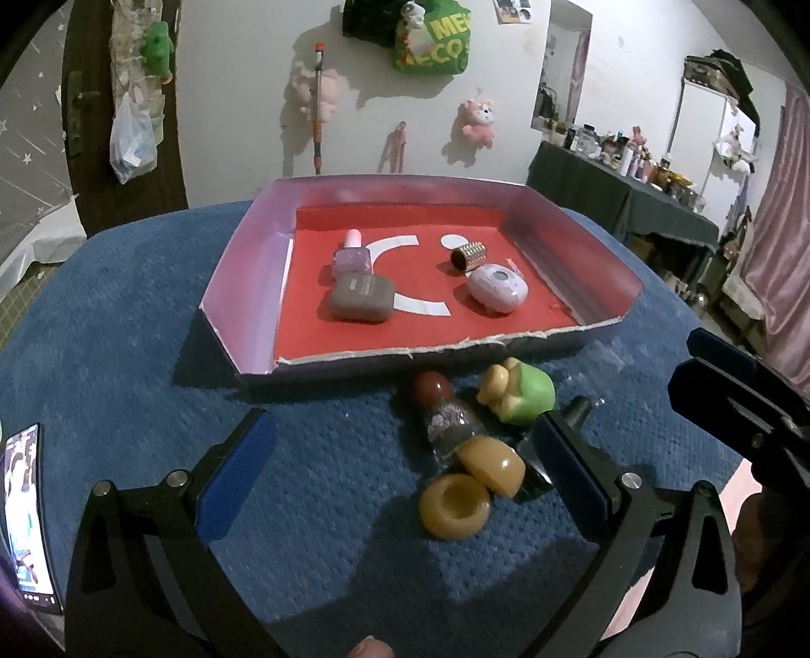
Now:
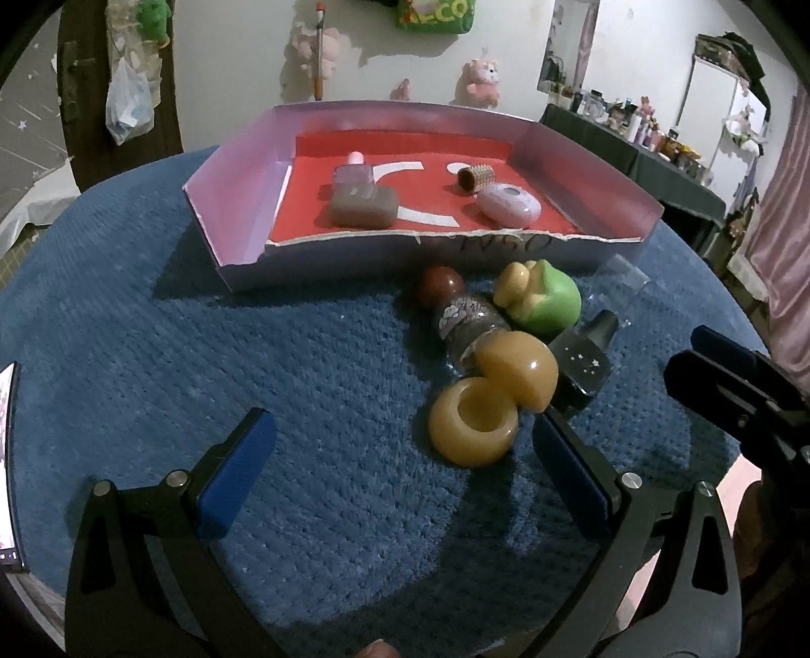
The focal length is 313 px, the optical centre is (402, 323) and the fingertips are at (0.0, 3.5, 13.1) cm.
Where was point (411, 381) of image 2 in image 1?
[405, 473]
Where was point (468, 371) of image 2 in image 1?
[451, 466]
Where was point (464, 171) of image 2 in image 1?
[456, 251]
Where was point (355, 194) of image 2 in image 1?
[354, 288]
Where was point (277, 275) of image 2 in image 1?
[288, 379]
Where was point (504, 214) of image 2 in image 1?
[492, 299]
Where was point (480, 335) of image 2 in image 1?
[461, 443]
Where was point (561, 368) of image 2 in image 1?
[528, 464]
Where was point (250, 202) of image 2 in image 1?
[256, 288]
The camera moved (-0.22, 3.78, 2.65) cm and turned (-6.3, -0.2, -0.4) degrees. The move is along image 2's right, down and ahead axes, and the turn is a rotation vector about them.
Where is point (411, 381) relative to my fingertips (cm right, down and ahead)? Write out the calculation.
Match in image 1: (405, 473)
Lens distortion: too large to triangulate
Estimated depth: about 13.7 cm
Right of the camera = (x - centre x) * depth / focal length = (411 - 402) * 13.7 / 313 = 0.4 cm
Down from the camera = (y - centre y) * depth / focal length = (381 - 323) * 13.7 / 313 = 2.5 cm
From the fingertips = (right, down, depth) - fingertips = (0.4, 2.5, 13.7) - (0.0, 3.5, 13.1) = (0.4, -1.0, 0.6) cm
Between the fingers? maybe
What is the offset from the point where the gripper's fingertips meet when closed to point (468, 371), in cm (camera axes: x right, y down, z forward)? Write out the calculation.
Match in image 1: (451, 466)
Lens distortion: too large to triangulate
Estimated depth: about 13.1 cm
Right of the camera = (x - centre x) * depth / focal length = (468 - 402) * 13.1 / 313 = 2.8 cm
Down from the camera = (y - centre y) * depth / focal length = (371 - 323) * 13.1 / 313 = 2.0 cm
From the fingertips = (right, down, depth) - fingertips = (2.8, 2.0, 13.1) - (0.0, 3.5, 13.1) = (2.8, -1.5, 0.0) cm
Between the fingers? maybe
